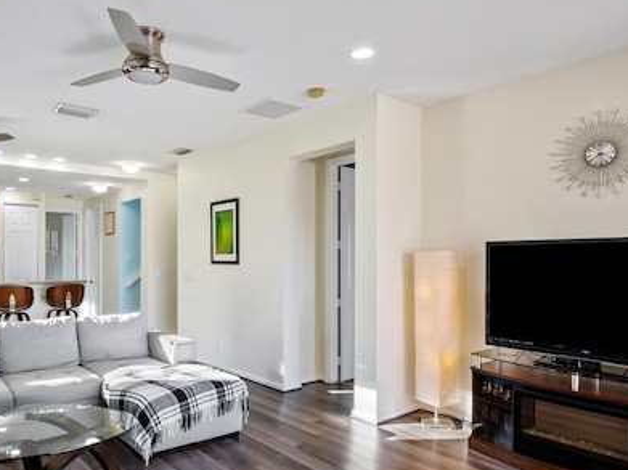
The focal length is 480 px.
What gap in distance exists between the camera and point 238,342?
17.2 feet

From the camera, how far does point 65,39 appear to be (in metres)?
2.78

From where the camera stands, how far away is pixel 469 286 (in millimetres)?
4099

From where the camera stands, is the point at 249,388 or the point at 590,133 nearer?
the point at 590,133

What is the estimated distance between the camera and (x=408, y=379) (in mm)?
4257

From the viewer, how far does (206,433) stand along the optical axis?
3.28 m

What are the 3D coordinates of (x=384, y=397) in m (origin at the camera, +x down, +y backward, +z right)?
(1.33, -3.99, 0.56)

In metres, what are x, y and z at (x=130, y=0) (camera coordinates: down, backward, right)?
(-1.17, -2.41, -0.93)

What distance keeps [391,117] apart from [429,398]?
7.49 feet

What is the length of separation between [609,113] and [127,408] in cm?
361

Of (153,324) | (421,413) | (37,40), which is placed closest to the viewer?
(37,40)

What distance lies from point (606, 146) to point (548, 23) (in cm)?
96

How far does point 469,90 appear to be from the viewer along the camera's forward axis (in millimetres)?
4122

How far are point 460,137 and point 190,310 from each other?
361cm

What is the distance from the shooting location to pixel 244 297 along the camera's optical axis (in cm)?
516

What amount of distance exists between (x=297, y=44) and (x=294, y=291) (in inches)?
96.8

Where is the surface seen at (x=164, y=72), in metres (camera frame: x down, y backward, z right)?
(-0.89, -2.65, -0.83)

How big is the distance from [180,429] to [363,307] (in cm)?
183

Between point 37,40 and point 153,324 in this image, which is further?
point 153,324

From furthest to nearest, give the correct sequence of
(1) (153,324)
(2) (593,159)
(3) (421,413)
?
1. (1) (153,324)
2. (3) (421,413)
3. (2) (593,159)

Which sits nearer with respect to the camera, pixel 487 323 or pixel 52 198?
pixel 487 323

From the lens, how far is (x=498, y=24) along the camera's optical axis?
3.00m

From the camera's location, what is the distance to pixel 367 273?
13.4 ft
